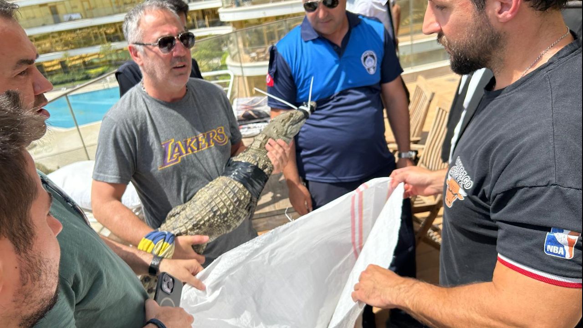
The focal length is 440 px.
Of the white pillow located at [82, 185] and the smartphone located at [168, 290], the lower depth value goes to the smartphone.
Relative to the camera, the silver chain necklace sits at a depth of 87.3cm.
Going straight from the silver chain necklace located at [544, 52] to the white pillow located at [82, 185] covers 200.9cm.
From where the picture was taken, point [212, 227] is about 118.7cm away.
Looking at point [147, 41] and point [511, 222], the camera sits closer to point [511, 222].
Straight-line distance, point [511, 222] to the smartphone located at [168, 290]: 73.1cm.
In camera coordinates, point [161, 123] has a depth of 132.3cm.
